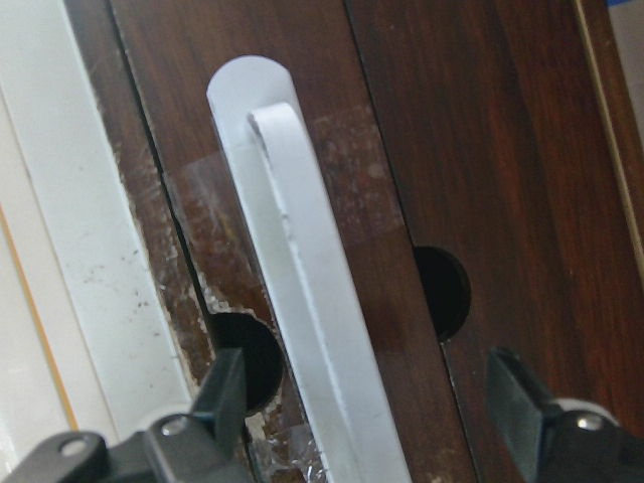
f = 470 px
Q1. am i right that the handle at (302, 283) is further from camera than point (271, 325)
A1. no

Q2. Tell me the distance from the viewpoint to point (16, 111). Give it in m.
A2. I'd estimate 0.155 m.

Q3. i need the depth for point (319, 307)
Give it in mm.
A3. 137 mm or so.

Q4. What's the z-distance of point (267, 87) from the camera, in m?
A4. Maybe 0.162 m.

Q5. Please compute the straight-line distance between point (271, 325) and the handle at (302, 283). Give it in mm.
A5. 38 mm or so.

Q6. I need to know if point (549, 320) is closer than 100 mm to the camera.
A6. no

